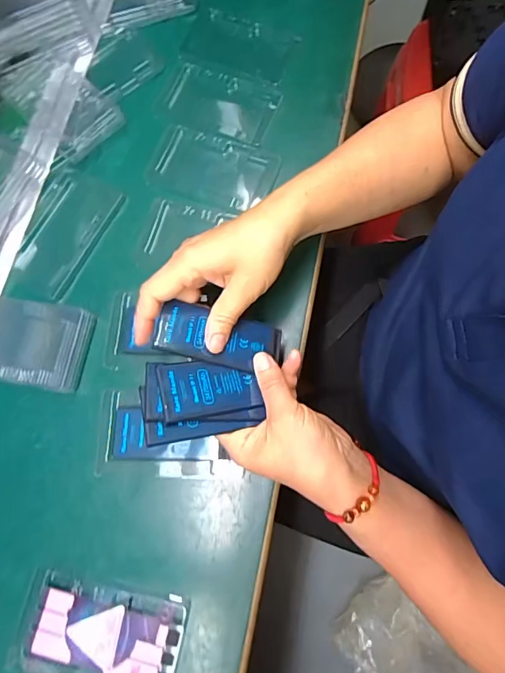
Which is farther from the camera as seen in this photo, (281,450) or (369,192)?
(369,192)

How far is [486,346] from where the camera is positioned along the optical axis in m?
0.25

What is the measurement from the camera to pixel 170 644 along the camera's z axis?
0.35 m

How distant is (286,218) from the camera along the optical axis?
31.5 centimetres

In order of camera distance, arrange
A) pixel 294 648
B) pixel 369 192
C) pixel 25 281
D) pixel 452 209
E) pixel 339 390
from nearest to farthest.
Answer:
pixel 452 209, pixel 369 192, pixel 25 281, pixel 339 390, pixel 294 648

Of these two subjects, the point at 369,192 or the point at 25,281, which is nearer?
the point at 369,192

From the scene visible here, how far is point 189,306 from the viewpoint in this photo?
0.34 metres

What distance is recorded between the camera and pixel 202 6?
1.551ft

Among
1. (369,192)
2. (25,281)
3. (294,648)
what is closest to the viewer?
(369,192)

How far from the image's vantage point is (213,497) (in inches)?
14.85

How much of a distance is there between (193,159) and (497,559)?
1.370 ft

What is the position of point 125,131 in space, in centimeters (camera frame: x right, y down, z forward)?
(-13.5, -22.0, 44.5)

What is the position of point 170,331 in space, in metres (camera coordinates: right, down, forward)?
(-0.062, -0.005, 0.328)

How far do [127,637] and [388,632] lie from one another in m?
0.73

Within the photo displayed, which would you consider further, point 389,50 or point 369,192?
point 389,50

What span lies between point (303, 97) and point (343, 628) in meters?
1.00

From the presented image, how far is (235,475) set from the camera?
37.6cm

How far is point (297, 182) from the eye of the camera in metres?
0.32

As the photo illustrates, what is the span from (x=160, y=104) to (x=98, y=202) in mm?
129

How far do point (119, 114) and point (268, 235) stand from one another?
0.26 meters

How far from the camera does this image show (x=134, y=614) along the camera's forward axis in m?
0.36

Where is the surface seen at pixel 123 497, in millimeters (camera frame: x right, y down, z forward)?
(-108, 134, 379)

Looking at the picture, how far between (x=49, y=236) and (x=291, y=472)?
327 mm
